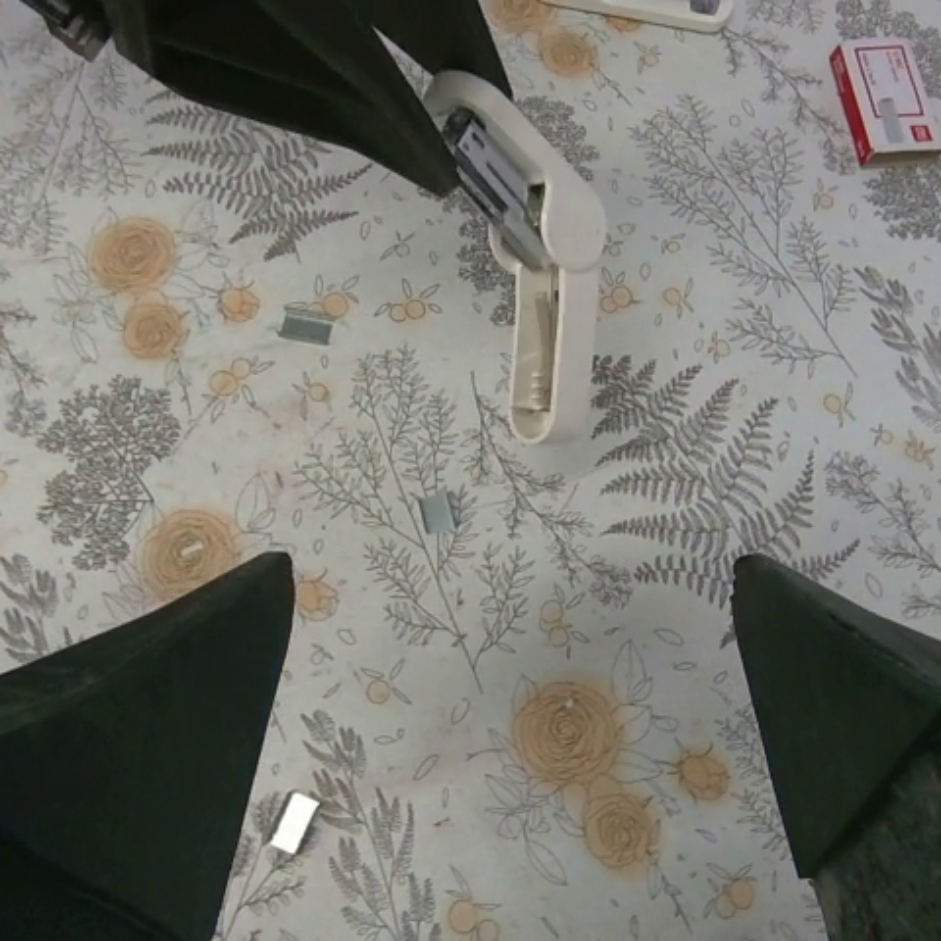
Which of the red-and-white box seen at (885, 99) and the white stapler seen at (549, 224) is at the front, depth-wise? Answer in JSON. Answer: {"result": "white stapler"}
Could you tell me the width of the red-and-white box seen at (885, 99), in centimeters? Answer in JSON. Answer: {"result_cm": 4.2}
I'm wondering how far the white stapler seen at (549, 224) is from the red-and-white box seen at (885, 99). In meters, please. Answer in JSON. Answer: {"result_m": 0.265}
